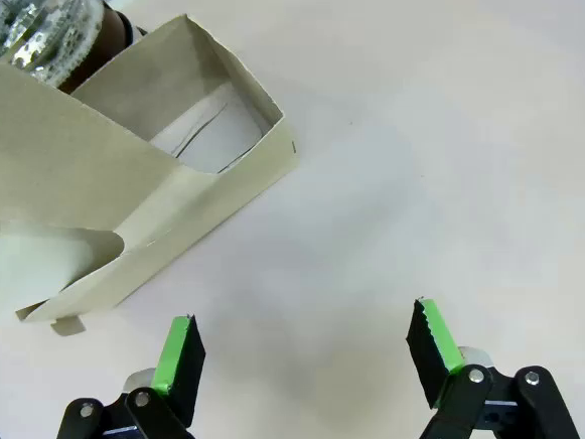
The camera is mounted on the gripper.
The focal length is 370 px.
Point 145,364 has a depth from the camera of 9.6 inches.
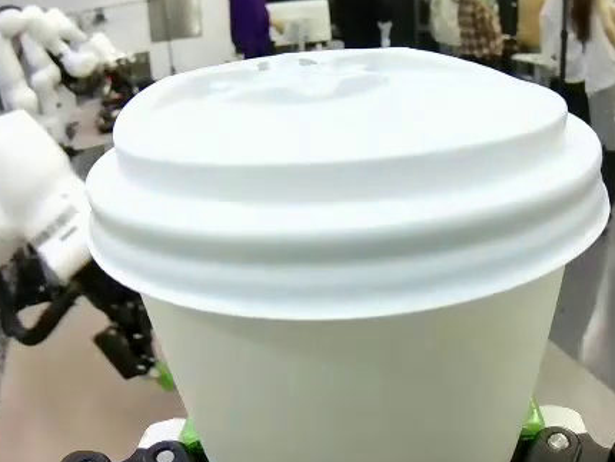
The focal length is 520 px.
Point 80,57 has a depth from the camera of 78.6 inches.
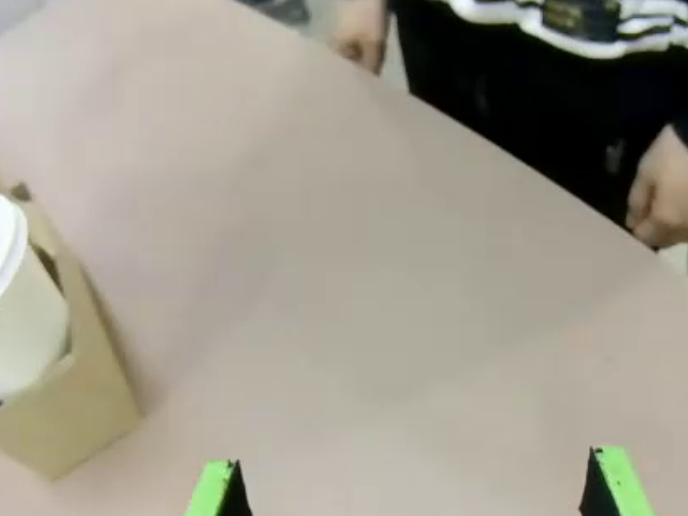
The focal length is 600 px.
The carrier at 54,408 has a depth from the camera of 12.6 inches.
